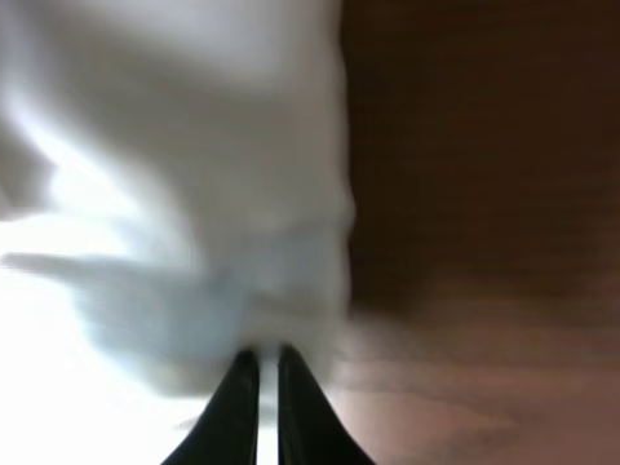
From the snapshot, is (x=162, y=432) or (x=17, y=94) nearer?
(x=17, y=94)

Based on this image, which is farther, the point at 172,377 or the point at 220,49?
the point at 172,377

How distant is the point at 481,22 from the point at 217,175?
6.9cm

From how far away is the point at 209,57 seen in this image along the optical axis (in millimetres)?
93

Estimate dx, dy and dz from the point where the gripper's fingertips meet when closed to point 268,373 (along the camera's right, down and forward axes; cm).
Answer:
(-0.1, 0.1, 1.1)

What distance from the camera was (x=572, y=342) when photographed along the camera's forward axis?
11.5 centimetres

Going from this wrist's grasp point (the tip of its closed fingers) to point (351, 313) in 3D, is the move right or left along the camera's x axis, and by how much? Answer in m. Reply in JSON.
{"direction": "right", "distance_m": 0.021}

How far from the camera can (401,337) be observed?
0.376ft

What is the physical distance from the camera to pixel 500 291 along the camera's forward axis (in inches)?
4.40

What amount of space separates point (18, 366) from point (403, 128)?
4.81 inches

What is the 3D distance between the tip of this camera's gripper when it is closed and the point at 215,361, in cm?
2.1

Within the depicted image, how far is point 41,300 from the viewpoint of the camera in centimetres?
10.7

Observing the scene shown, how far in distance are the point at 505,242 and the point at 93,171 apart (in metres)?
0.102

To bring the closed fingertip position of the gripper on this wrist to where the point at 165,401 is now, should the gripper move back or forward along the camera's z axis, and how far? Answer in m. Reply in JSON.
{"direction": "forward", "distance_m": 0.021}

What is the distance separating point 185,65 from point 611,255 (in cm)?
11.2

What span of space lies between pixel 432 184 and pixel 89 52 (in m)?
0.087

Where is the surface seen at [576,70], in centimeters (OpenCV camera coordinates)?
(6.0, -3.6, 10.0)

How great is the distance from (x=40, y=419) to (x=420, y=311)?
0.366 ft

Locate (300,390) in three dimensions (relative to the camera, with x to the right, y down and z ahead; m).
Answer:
(-0.002, 0.028, 0.074)

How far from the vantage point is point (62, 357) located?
0.111 metres

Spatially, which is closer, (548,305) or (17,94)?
(17,94)

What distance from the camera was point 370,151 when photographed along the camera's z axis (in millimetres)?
103

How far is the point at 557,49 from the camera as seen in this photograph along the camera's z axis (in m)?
0.099

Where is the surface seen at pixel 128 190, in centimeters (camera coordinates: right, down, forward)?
(-4.4, -1.0, 9.7)

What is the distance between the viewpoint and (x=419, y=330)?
114 millimetres
